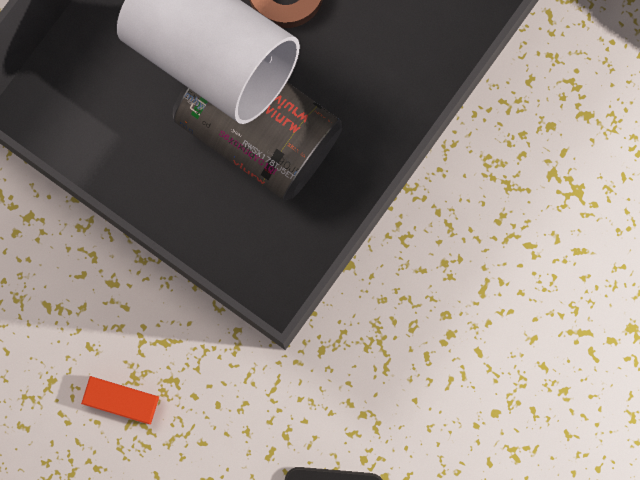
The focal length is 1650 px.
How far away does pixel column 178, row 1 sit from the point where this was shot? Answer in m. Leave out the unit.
1.15
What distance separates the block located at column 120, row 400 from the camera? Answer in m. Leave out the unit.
1.24
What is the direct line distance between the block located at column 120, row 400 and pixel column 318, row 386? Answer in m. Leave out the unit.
0.15
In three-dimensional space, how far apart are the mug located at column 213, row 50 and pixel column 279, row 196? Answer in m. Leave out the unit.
0.14
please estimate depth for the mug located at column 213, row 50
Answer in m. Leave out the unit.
1.13
